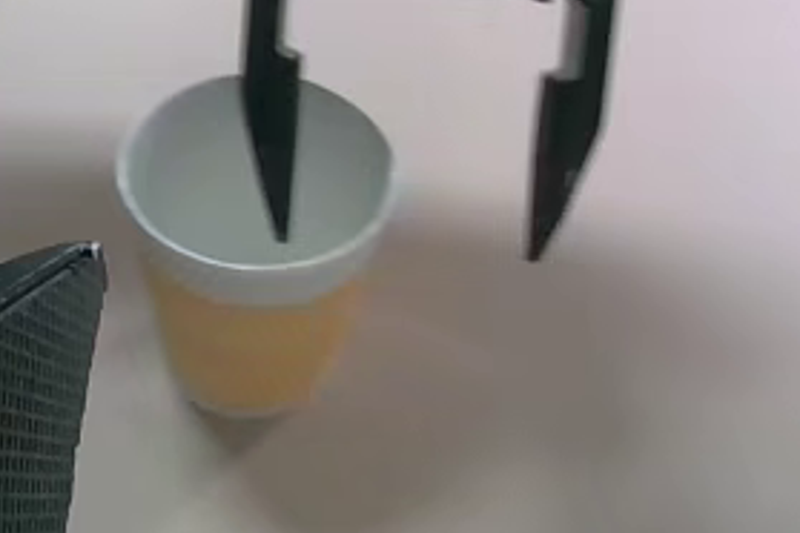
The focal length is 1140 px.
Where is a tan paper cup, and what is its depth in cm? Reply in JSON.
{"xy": [250, 308], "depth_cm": 29.0}
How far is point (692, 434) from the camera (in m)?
0.352
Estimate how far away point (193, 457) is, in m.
0.328
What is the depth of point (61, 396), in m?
0.091
